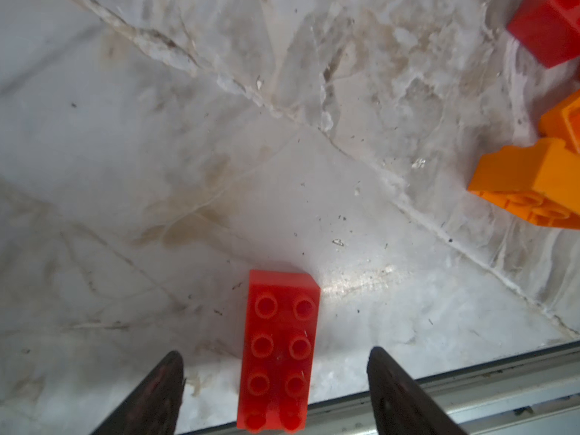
approach-axis distance from the jaw tips to the red lego seen at (283, 300): 21 millimetres
side shift to align with the red lego seen at (283, 300): right by 5 millimetres
